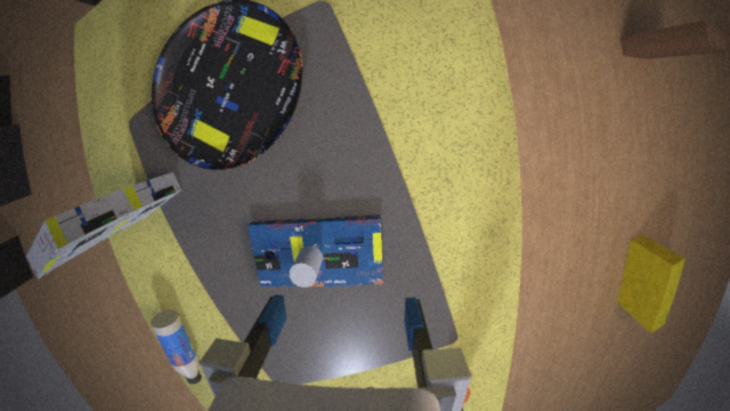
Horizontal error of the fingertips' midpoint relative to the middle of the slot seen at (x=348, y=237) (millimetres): 15 mm
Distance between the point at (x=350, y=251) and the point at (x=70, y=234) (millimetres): 284 mm
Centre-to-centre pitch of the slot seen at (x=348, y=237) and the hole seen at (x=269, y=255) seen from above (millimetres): 97 mm
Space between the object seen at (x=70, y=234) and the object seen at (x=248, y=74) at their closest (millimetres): 35 mm
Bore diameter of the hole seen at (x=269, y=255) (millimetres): 13 mm
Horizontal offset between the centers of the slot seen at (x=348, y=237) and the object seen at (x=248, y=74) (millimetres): 225 mm
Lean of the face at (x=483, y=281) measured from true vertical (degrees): 90°
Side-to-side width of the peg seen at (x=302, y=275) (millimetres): 28 mm
